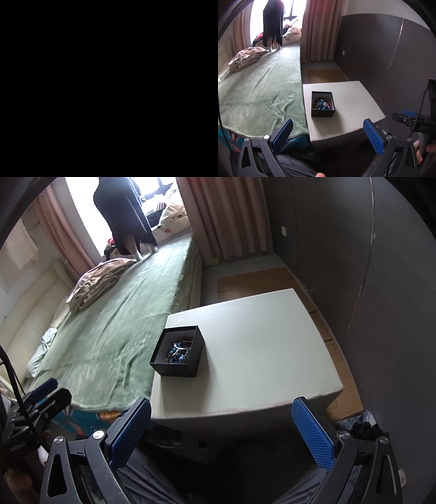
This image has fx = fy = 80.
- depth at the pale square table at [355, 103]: 47.5 cm.
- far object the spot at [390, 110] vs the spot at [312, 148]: The spot at [390, 110].
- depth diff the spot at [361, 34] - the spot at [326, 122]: 54.5 cm.
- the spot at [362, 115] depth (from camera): 41.6 cm.
